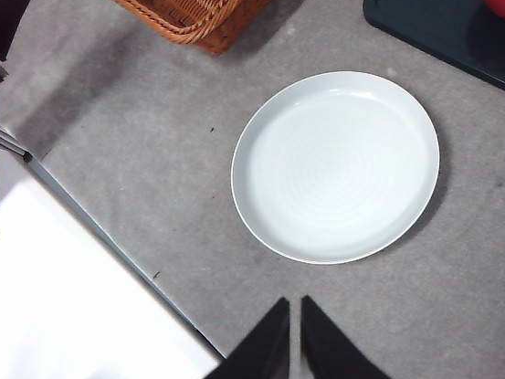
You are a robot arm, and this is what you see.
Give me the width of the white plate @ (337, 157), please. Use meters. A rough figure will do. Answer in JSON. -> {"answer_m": 0.18}
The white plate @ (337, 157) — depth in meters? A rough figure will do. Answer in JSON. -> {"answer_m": 0.38}
